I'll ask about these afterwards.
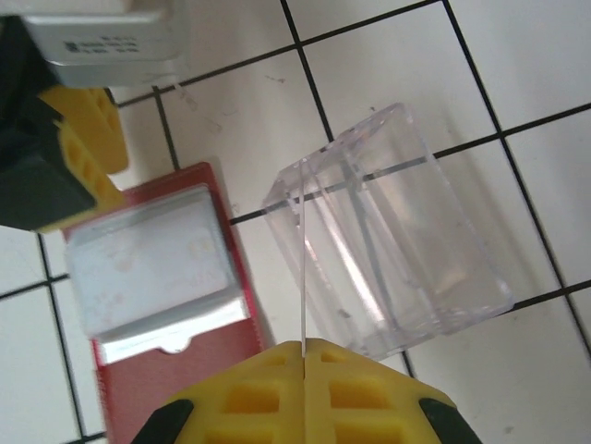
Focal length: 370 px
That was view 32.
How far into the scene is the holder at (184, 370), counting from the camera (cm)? 22
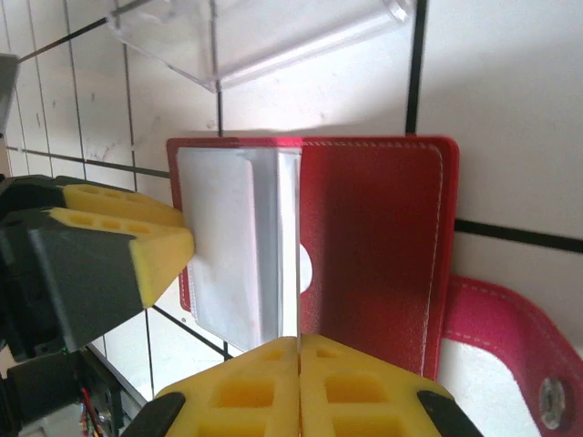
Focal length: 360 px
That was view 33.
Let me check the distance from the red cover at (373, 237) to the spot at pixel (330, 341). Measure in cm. 5
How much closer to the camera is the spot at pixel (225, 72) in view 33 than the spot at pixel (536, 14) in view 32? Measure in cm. 6
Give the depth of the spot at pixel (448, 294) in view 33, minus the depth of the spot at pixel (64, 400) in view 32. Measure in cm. -11
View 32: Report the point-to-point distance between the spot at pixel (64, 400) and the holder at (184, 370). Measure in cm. 8
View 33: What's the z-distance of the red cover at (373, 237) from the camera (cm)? 12
